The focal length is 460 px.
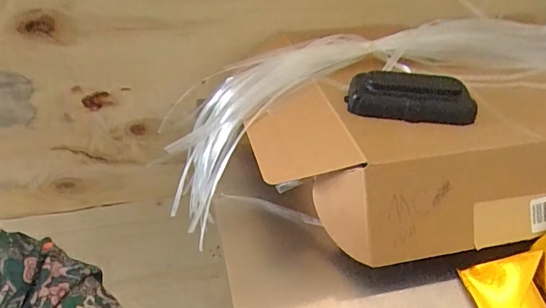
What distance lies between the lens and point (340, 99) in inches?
16.68

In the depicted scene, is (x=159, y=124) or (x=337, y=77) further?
(x=159, y=124)

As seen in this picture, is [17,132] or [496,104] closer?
[496,104]

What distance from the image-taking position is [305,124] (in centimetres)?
42.9

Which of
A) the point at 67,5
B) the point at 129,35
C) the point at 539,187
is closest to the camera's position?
the point at 539,187

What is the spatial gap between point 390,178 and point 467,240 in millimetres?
87

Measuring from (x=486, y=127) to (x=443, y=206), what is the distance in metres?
0.08

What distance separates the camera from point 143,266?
0.76 m

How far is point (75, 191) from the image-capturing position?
626mm

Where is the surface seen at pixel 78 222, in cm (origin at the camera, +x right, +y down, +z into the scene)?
(-28.1, 9.9, 65.9)

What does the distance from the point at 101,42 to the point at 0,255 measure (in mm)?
346

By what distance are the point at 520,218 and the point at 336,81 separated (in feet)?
0.66

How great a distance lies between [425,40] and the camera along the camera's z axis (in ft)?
1.53

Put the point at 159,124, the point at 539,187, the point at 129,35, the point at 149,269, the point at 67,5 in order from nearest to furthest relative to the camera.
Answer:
1. the point at 539,187
2. the point at 67,5
3. the point at 129,35
4. the point at 159,124
5. the point at 149,269

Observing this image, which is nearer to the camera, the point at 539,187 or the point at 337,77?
the point at 539,187

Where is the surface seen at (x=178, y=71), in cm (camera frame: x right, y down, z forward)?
(-13.1, -11.5, 63.5)

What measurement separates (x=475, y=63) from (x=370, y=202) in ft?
0.75

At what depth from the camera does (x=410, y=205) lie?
1.193 feet

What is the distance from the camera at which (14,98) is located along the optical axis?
511 mm

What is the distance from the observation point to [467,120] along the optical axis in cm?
39.6

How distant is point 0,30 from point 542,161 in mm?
519

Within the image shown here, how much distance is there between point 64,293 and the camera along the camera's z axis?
0.28 metres

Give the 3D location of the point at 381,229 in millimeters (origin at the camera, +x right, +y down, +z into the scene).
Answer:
(86, 59, 360)
